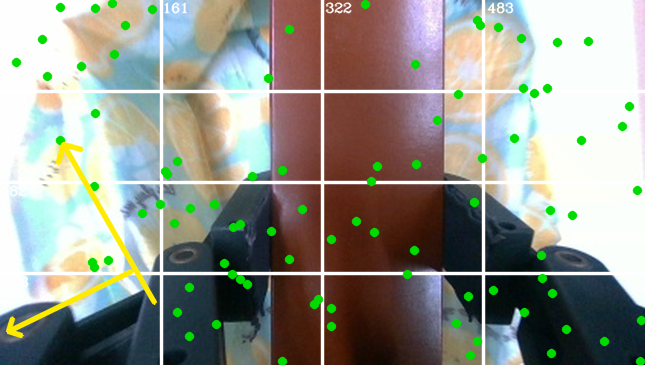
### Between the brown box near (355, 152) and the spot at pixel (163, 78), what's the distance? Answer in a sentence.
The distance is about 4.4 inches.

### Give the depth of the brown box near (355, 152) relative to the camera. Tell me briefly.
3.5 inches from the camera.

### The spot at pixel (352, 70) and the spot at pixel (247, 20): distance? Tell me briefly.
Straight line: 4.6 inches.

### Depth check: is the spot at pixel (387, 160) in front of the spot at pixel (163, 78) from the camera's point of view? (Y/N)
Y

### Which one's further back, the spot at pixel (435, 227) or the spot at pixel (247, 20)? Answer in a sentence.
It would be the spot at pixel (247, 20).

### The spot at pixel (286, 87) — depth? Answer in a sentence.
Its depth is about 3.4 inches.

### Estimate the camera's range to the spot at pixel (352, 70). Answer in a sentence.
That's 3.4 inches.

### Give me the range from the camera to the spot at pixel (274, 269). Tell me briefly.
3.5 inches from the camera.

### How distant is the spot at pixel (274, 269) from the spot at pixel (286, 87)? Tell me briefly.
Roughly 1.9 inches.

